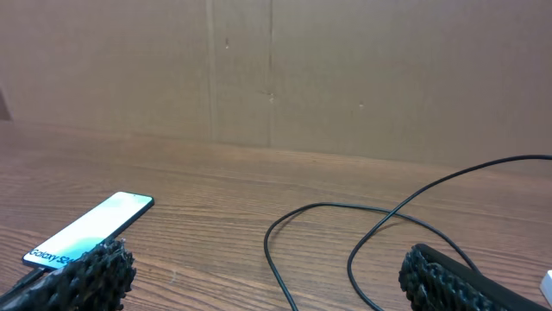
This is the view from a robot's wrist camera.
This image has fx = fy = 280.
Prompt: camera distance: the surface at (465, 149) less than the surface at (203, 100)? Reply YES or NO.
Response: YES

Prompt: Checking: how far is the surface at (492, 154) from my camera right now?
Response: 0.543m

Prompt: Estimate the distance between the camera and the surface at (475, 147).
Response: 0.547m

